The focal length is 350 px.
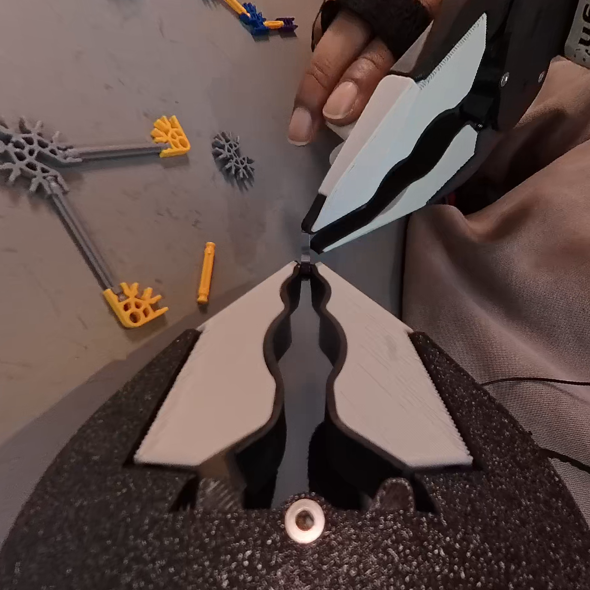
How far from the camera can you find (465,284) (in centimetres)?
23.9

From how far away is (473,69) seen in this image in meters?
0.139

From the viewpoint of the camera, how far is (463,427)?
0.068m

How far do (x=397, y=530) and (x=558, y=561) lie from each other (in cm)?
2.4

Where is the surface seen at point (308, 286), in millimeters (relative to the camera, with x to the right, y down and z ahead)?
(8, -4, 186)

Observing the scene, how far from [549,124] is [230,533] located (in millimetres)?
382

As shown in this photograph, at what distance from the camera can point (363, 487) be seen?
0.073 meters

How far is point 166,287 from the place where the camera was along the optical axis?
0.418 feet

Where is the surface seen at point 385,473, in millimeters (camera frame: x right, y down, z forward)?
(18, 35, 65)

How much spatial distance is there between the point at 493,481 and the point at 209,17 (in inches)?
8.82

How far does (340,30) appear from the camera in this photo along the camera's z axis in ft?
0.479

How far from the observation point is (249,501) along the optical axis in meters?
0.130

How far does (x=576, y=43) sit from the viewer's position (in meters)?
0.160

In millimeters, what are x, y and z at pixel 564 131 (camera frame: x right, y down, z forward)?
(230, -138, 285)

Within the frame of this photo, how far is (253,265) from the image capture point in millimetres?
161

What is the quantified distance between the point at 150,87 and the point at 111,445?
0.136 meters
